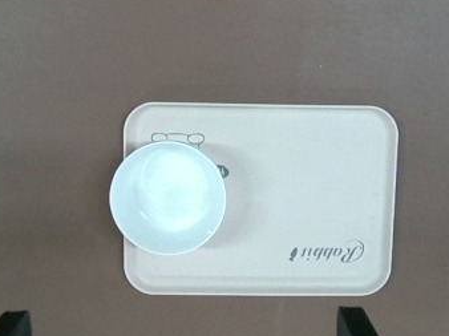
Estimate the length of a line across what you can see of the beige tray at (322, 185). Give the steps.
Actual size ~ 22.0 cm
Opposite edges: (259, 294), (260, 105)
Size in the image = sqrt((260 - 259)**2 + (294 - 105)**2) = 189 px
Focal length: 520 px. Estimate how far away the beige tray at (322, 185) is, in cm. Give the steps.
Distance from the camera = focal length * actual size / size in the image = 520 * 22.0 / 189 = 60.5 cm
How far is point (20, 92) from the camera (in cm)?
57.2
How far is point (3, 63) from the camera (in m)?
0.568
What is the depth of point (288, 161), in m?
0.584
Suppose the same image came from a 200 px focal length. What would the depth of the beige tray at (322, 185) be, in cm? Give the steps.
Distance from the camera = focal length * actual size / size in the image = 200 * 22.0 / 189 = 23.3 cm
